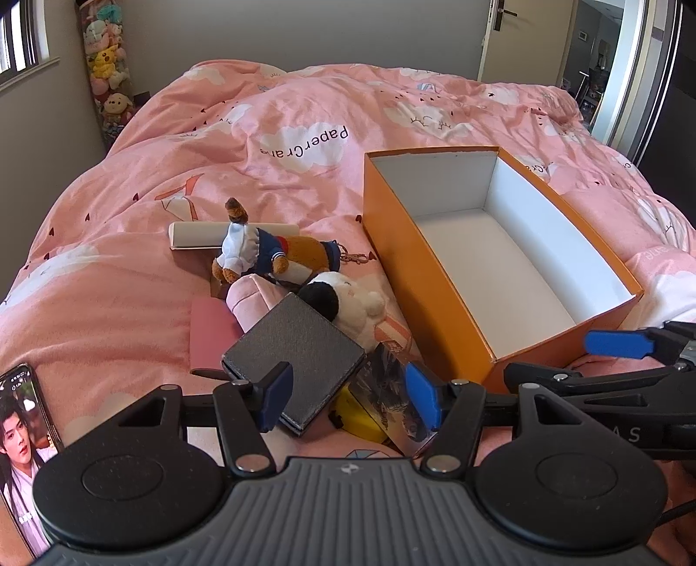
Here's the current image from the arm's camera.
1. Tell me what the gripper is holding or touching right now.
The gripper isn't holding anything.
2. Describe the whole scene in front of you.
A bed with a rumpled pink patterned cover has a pile of small items on it, including plush toys, a dark square box and a cream box, next to an open empty orange box with a white inside. A phone lies at the left, and black robotic parts with blue tips are in the foreground. Behind the bed are a grey wall, a hanging holder full of plush toys and an open door.
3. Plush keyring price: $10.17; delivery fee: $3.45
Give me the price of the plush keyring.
The plush keyring costs $10.17.
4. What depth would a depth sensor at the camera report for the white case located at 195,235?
roughly 31.0 cm
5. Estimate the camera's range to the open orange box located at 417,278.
roughly 29.1 cm
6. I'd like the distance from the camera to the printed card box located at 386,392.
roughly 24.4 cm
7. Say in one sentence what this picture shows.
It shows a black gripper in front of a pink-covered bed with plush toys, small boxes and an open orange box on it.
